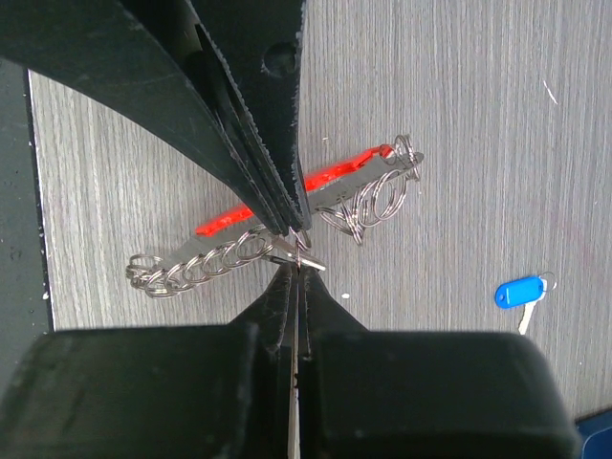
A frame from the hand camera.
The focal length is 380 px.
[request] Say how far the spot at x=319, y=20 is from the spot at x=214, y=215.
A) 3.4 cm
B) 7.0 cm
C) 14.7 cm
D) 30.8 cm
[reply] C)
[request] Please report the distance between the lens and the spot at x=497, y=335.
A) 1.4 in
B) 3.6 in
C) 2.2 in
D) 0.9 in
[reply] A)
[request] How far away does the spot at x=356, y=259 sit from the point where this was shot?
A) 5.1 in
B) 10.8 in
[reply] B)
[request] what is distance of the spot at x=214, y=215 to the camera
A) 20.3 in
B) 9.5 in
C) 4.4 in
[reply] B)
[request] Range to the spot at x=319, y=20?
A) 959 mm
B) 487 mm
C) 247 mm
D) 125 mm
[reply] C)
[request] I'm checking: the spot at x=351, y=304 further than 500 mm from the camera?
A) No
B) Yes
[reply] A)
